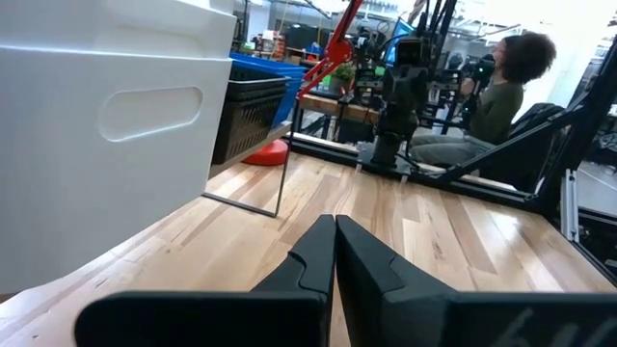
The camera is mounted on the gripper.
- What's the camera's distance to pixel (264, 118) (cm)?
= 27.0
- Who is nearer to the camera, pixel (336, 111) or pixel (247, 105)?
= pixel (247, 105)
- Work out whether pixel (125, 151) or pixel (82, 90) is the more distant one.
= pixel (125, 151)
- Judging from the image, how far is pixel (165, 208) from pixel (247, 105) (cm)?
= 10.5
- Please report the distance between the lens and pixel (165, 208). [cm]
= 15.2
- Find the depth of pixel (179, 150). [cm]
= 14.6
